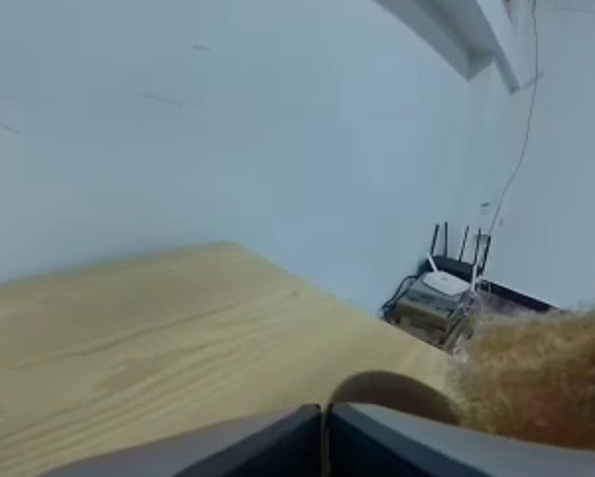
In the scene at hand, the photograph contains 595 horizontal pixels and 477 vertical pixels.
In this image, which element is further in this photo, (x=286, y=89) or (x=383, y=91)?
(x=383, y=91)

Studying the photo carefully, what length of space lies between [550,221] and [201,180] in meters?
1.91

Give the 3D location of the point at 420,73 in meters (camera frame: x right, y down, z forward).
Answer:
(0.394, -0.540, 0.858)

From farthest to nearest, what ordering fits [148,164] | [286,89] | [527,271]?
[527,271], [286,89], [148,164]

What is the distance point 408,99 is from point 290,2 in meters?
0.51

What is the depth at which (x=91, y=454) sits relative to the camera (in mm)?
134

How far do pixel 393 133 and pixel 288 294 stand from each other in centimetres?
69.0

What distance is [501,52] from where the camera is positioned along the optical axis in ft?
3.25

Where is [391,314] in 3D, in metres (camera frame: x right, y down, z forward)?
(0.389, 0.317, 1.181)

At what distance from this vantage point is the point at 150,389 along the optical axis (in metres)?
0.19

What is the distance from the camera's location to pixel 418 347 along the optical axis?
0.849 ft

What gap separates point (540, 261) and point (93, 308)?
2.11 metres

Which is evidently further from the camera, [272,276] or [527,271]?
[527,271]

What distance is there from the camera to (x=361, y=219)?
841mm

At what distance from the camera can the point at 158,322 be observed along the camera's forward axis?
27.0cm

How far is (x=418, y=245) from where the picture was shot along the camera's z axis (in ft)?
4.00

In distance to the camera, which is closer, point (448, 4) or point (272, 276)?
point (272, 276)

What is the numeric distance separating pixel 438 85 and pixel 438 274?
2.617 feet

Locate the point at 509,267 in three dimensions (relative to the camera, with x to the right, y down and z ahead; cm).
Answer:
(134.3, 17.4, 163.5)

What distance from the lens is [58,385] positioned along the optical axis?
6.92 inches

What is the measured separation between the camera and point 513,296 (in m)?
1.65

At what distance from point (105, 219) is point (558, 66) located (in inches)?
84.49

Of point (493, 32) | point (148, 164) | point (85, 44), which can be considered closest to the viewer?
point (85, 44)
